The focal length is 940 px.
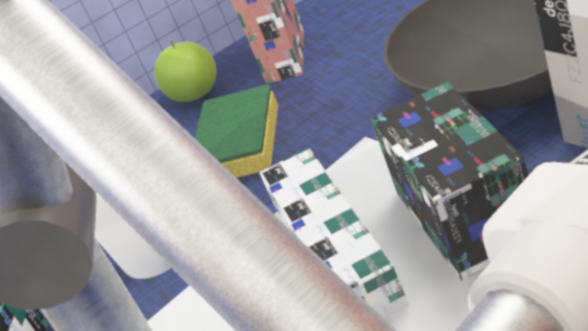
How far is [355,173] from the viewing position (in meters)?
0.797

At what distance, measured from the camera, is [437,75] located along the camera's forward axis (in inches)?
33.72

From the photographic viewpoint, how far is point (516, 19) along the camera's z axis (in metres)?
0.872

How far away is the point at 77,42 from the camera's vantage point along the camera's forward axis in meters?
0.405

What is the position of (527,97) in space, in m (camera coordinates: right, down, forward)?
(0.188, -0.055, 0.748)

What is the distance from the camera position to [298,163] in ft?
2.512

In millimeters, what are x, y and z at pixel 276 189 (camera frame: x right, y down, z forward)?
(-13, 19, 748)

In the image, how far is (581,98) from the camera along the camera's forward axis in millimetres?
690

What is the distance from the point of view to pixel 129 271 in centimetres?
78.3

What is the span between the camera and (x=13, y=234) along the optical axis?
18.68 inches

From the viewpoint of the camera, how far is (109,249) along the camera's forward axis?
2.511 feet
